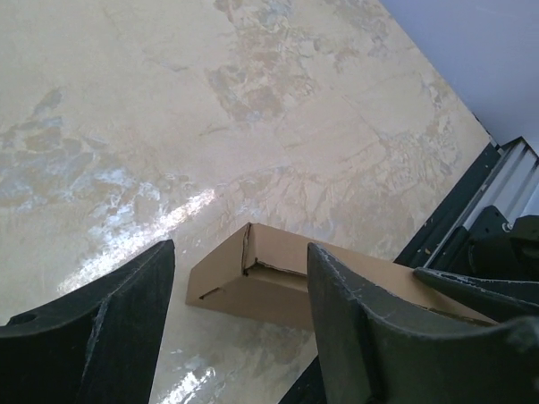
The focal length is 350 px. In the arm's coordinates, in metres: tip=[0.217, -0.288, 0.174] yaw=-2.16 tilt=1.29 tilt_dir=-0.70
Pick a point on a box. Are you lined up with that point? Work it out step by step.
Box: at (251, 278)
Spot straight below the gripper: (174, 298)
Error right in the picture ≈ 0.021 m
Error up in the picture ≈ -0.004 m
Picture right, in the arm's axes = (cos(yaw), sin(yaw)) = (cos(-2.16), sin(-2.16)) = (-0.556, -0.831)
Picture up, in the arm's axes = (-sin(yaw), cos(yaw)) = (0.831, -0.556)
Move = error right · picture right + error up · picture up = 0.021 · (-0.556, -0.831) + (-0.004) · (0.831, -0.556) = (-0.015, -0.015) m
New position = tip + move = (0.217, -0.288) + (-0.015, -0.015) = (0.202, -0.303) m
Distance to move = √((-0.015)² + (-0.015)²) = 0.021 m
Lined up (within 0.02 m)? 0.021 ≥ 0.02, so no
